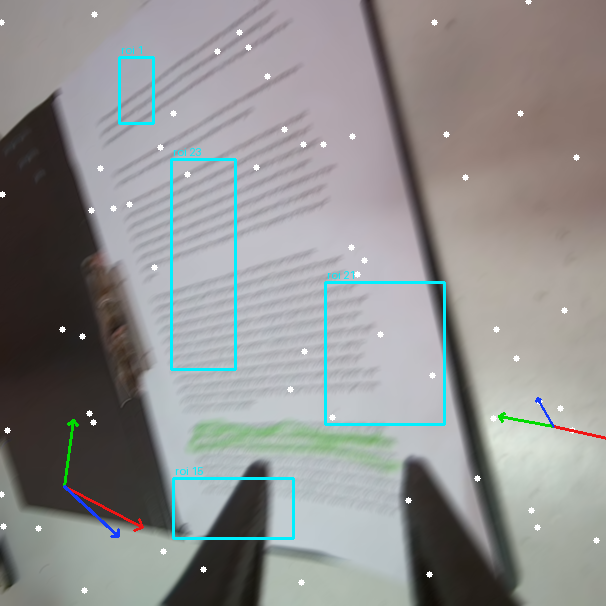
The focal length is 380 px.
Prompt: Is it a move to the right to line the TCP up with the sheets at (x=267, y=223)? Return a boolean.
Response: false

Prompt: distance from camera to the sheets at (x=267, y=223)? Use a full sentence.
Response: Relative to the camera, the sheets at (x=267, y=223) sits at a depth of 0.196 meters.

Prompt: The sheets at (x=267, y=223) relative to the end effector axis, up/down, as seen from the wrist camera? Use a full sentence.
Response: The TCP, moving up or down in the tool frame to center on the sheets at (x=267, y=223), needs to go 0.018 meters up.

